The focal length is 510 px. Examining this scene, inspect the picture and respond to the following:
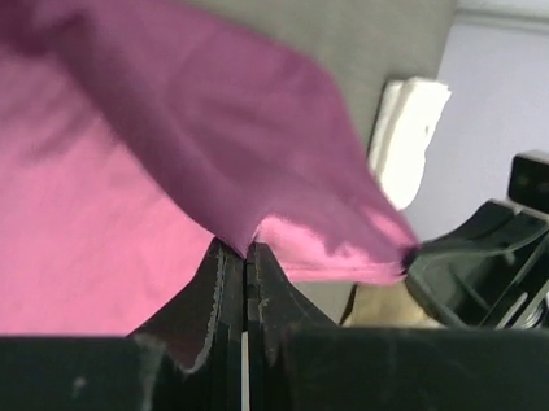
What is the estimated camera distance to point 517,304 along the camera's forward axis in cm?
35.9

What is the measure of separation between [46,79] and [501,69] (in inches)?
30.48

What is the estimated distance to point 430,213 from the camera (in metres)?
0.886

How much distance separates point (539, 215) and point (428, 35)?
1.443 feet

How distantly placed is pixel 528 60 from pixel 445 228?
299mm

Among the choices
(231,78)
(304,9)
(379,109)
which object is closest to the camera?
(231,78)

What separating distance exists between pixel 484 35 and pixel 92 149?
757mm

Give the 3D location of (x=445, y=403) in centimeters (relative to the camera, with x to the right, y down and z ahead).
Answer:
(1.0, 1.2, 3.2)

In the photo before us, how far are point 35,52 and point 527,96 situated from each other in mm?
783

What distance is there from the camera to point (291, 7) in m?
0.402

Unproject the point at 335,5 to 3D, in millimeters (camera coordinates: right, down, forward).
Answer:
(56, -185, 466)

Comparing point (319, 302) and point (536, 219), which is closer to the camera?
point (536, 219)

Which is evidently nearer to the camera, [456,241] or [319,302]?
[456,241]

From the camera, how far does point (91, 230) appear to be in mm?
288

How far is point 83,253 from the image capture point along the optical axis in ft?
0.948

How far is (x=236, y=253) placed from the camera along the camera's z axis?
0.413 ft

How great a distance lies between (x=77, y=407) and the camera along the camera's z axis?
1.22 inches

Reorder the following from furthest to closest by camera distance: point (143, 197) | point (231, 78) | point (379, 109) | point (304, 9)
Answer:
1. point (379, 109)
2. point (304, 9)
3. point (231, 78)
4. point (143, 197)

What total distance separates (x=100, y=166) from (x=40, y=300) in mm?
79

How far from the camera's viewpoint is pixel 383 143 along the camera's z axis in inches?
25.34

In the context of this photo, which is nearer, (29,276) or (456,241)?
(29,276)

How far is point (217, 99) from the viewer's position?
0.329 meters

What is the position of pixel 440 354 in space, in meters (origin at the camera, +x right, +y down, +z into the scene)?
(0.011, 0.010, 0.034)
